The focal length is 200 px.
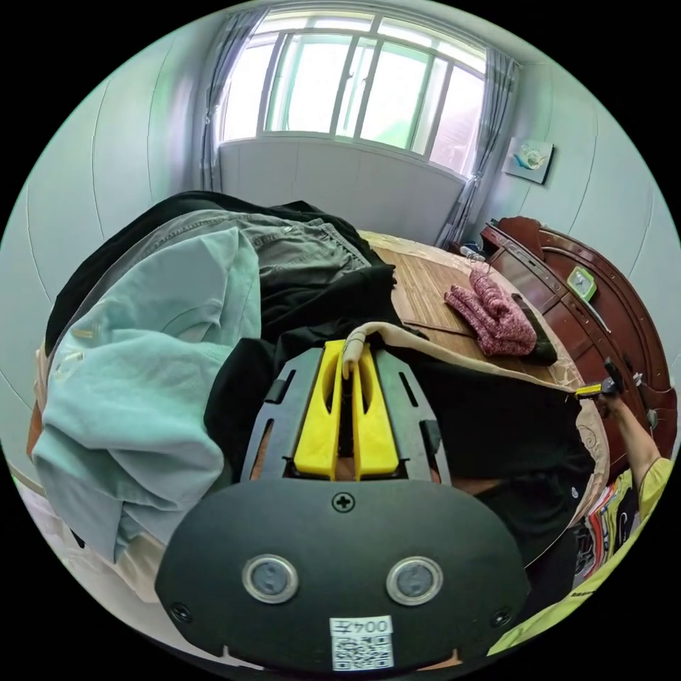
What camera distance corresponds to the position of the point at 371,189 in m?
1.60

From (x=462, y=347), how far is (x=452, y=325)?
0.11 metres

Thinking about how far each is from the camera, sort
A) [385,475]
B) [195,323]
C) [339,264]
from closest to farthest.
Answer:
[385,475], [195,323], [339,264]

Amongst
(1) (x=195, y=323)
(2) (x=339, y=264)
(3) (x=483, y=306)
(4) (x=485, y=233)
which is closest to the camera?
(1) (x=195, y=323)

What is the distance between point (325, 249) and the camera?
17.69 inches

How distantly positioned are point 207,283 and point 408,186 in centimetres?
217.5

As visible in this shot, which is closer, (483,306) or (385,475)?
(385,475)

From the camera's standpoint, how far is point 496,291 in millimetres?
594

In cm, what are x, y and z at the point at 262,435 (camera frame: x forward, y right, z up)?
(6.9, -3.1, -3.4)

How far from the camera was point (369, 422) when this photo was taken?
0.07m

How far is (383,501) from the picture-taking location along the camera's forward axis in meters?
0.05

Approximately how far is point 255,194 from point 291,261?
1.94 m

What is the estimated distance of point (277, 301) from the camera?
333mm

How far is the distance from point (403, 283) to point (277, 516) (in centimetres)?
89.3

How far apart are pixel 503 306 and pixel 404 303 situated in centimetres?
35.5

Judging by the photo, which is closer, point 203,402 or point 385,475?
point 385,475

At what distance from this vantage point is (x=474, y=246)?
1.60 meters

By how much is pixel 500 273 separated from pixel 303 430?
5.869 feet

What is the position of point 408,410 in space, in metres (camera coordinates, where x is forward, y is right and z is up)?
(0.079, 0.028, -0.026)

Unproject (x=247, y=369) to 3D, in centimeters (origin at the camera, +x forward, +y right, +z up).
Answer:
(21.4, -10.9, -2.6)

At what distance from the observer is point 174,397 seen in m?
0.15

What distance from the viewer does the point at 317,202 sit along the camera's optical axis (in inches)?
65.79

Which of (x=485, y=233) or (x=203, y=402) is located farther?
(x=485, y=233)
